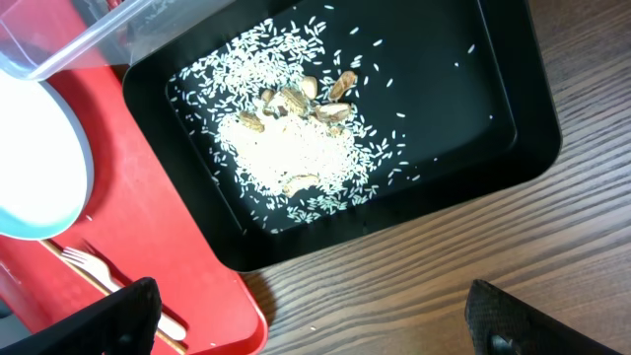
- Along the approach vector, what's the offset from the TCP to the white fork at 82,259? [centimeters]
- About 20.2 centimeters.
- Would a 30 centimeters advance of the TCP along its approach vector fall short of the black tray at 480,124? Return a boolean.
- False
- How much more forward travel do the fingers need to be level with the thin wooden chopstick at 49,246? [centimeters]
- About 20.4 centimeters.
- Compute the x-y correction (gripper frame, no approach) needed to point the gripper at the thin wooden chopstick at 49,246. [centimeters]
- 28.3 centimeters left, then 13.8 centimeters down.
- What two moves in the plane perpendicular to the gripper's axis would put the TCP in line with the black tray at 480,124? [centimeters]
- 12.7 centimeters right, then 0.6 centimeters up.
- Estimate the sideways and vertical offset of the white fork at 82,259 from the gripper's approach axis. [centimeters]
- 25.1 centimeters left, then 15.4 centimeters down.
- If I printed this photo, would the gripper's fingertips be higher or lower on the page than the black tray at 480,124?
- Lower.
